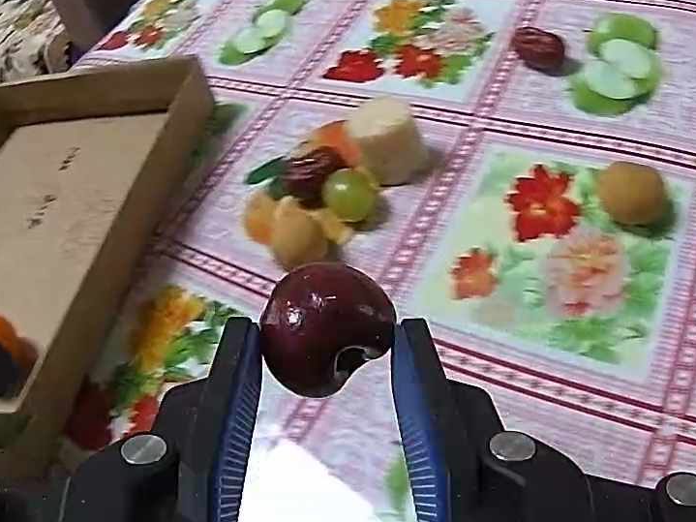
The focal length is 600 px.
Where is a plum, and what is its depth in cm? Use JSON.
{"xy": [328, 330], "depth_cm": 11.7}
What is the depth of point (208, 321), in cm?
25.6
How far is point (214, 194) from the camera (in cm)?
31.5
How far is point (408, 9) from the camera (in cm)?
37.9
